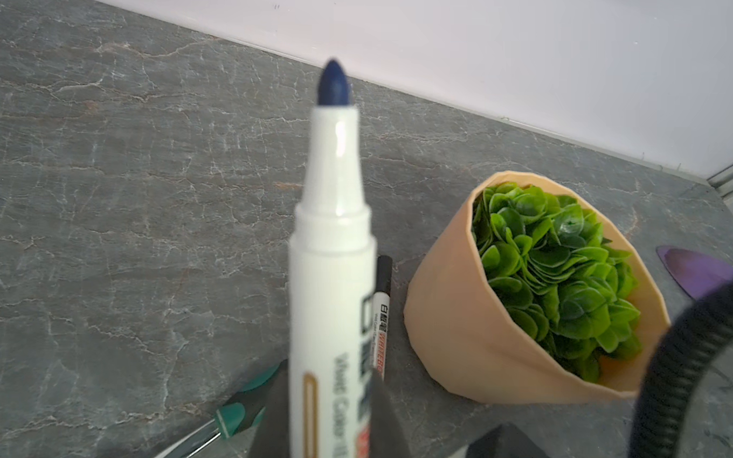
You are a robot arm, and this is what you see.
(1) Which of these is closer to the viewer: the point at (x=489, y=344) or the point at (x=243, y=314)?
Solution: The point at (x=489, y=344) is closer.
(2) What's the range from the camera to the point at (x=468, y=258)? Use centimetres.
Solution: Roughly 22.3 centimeters from the viewpoint.
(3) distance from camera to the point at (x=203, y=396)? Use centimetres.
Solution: Looks like 24.0 centimeters.
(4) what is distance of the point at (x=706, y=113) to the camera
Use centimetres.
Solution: Around 58.9 centimeters.
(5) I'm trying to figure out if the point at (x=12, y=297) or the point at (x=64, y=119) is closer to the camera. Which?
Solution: The point at (x=12, y=297) sits closer.
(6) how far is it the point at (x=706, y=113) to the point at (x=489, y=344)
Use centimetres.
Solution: Straight line: 60.3 centimeters.
